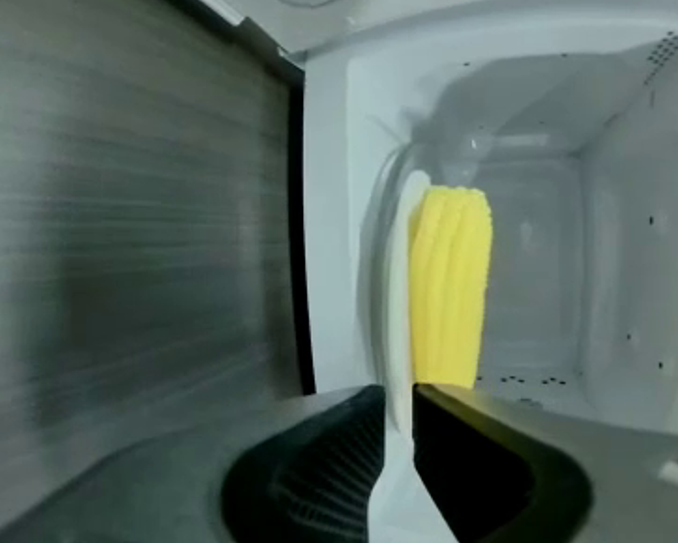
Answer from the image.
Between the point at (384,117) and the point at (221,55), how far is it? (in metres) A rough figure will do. 0.10 metres.
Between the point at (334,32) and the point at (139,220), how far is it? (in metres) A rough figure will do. 0.12 metres.
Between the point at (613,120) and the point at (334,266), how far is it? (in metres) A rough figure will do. 0.27 metres.
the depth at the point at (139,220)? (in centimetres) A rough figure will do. 9 centimetres.
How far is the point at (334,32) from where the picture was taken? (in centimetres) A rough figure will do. 11 centimetres.
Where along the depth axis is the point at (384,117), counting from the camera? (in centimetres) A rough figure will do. 16 centimetres.
